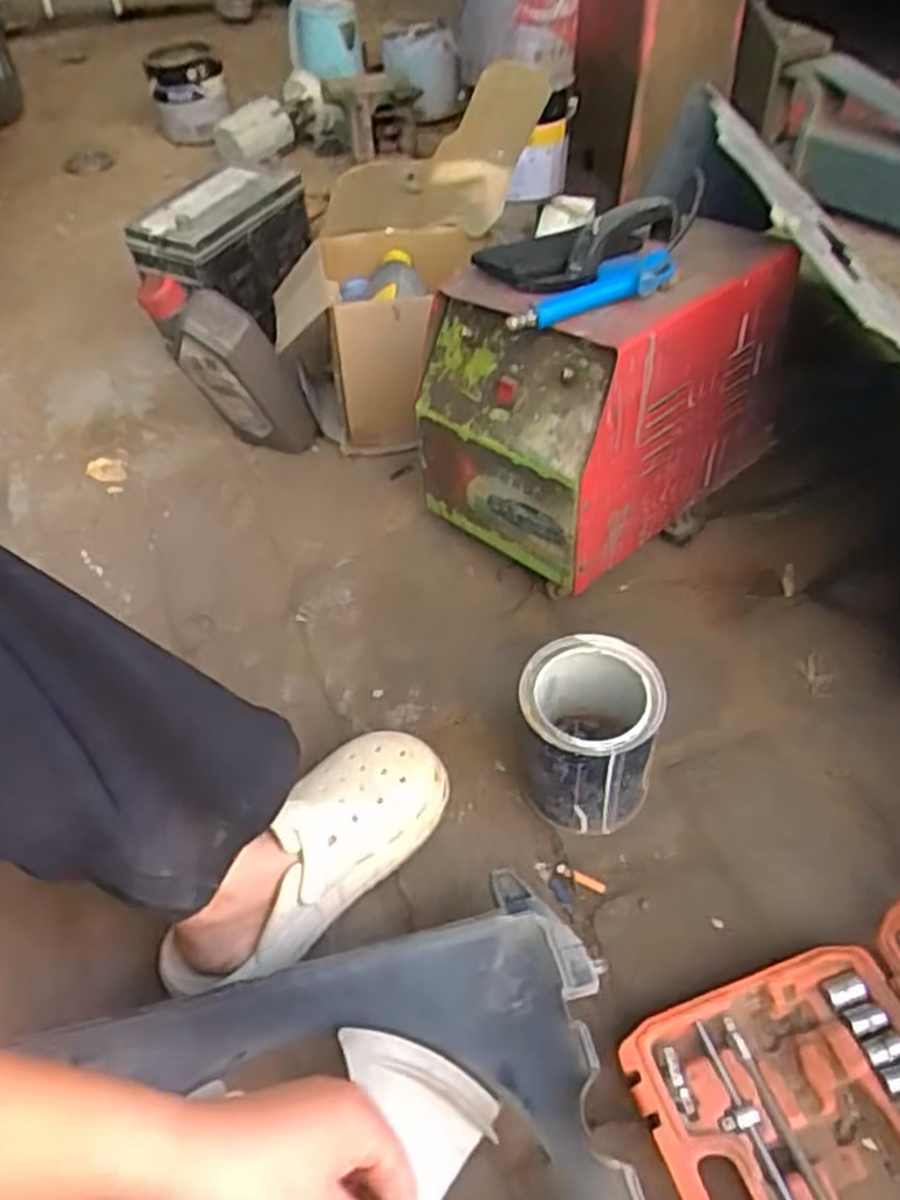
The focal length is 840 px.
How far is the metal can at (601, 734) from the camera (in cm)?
67.3
